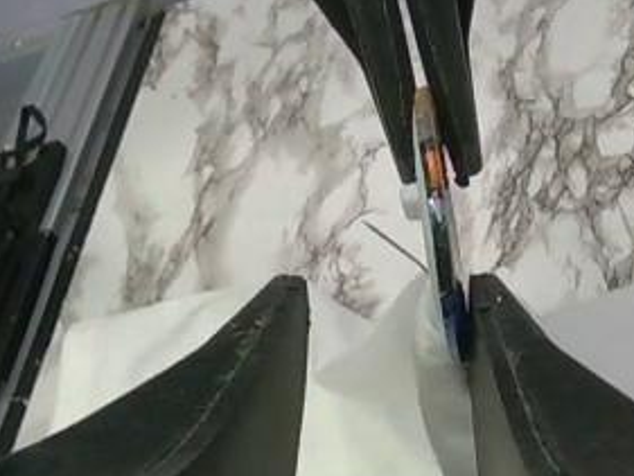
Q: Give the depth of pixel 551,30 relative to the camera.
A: Around 53.2 cm.
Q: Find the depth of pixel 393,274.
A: Its depth is about 47.2 cm.
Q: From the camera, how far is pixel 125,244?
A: I'd say 59.9 cm.
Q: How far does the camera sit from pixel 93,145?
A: 69.6 cm or so.
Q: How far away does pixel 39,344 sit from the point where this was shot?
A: 57.7 cm, roughly.
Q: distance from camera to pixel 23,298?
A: That's 60.2 cm.
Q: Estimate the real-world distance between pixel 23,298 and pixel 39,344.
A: Roughly 4.1 cm in a straight line.
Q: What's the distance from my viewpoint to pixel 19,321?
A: It's about 59.4 cm away.
